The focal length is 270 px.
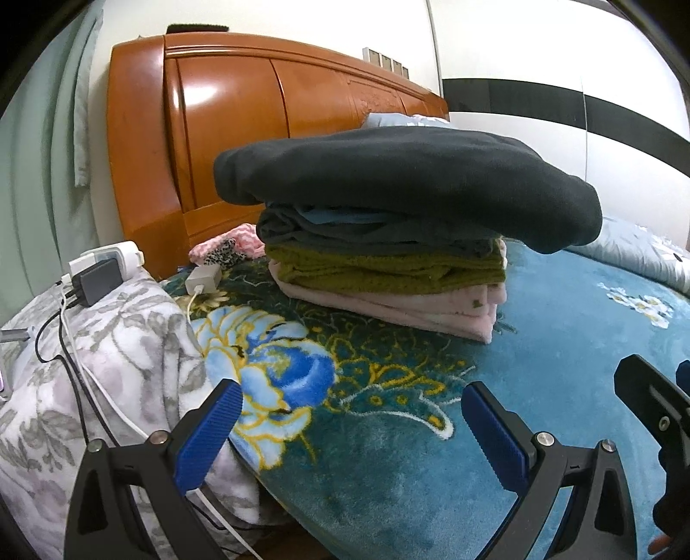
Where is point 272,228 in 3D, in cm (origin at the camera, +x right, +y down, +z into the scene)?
(-8.5, -8.4, 28.1)

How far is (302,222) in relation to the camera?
0.272 metres

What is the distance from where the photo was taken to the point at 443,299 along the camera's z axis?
0.252 metres

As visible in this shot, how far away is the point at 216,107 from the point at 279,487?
606mm

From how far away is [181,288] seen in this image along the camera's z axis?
1.213ft

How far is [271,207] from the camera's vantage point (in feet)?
0.900

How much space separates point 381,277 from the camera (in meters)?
0.272

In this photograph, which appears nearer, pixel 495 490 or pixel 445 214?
pixel 495 490

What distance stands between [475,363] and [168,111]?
0.633 metres

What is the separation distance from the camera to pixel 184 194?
398mm

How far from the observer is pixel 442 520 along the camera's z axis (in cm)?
11.3

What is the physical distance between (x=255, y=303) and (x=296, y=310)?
0.191 feet

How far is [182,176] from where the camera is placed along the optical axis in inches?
14.86

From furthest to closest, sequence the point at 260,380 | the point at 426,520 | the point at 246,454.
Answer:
1. the point at 260,380
2. the point at 246,454
3. the point at 426,520

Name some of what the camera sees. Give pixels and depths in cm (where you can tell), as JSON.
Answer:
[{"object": "orange wooden headboard", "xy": [258, 129], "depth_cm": 45.7}, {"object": "grey floral cloth", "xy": [108, 365]}, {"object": "pink patterned cloth", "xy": [247, 238], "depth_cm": 47.1}, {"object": "olive knit", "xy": [387, 269], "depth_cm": 26.3}, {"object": "blue floral blanket", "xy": [431, 431], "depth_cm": 17.1}, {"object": "dark grey fleece garment", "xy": [409, 176], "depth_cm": 17.7}]

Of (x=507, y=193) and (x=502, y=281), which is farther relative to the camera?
(x=502, y=281)

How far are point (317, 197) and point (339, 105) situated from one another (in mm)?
597

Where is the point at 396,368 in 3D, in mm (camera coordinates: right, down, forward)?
(43, 58, 229)
